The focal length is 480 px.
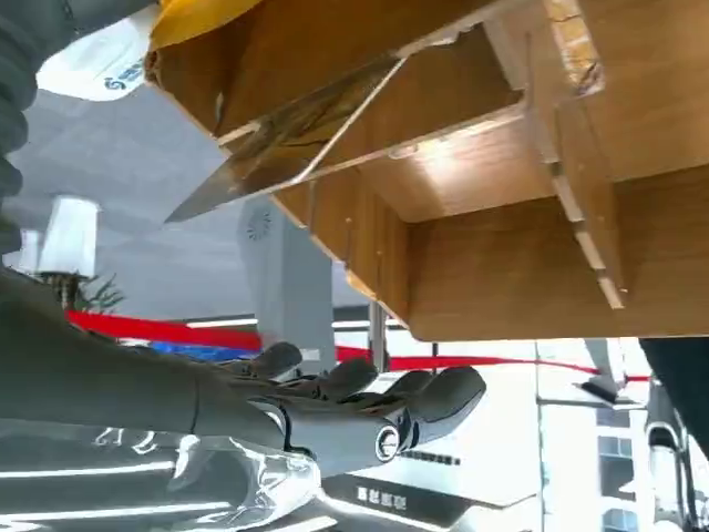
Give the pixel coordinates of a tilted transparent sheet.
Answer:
(286, 140)

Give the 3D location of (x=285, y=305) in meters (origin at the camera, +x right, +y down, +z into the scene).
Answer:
(-0.178, 0.101, 1.226)

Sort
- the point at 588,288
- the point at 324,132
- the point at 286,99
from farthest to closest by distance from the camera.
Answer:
the point at 588,288, the point at 286,99, the point at 324,132

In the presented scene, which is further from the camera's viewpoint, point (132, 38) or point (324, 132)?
point (132, 38)

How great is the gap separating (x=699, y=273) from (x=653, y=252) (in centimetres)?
1.7

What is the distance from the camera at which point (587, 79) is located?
0.537ft

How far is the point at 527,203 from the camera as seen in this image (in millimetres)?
221

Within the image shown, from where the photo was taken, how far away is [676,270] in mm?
178

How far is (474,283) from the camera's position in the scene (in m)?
0.23

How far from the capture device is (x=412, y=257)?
25.2 centimetres

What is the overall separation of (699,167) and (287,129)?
0.16 meters

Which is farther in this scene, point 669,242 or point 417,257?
point 417,257

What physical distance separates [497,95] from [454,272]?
119mm

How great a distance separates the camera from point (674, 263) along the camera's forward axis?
0.18 m

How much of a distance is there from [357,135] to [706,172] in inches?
5.22

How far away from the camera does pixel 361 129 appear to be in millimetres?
155

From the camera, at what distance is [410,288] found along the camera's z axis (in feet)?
0.81

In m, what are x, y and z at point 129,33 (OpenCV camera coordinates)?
(-0.093, -0.096, 0.194)
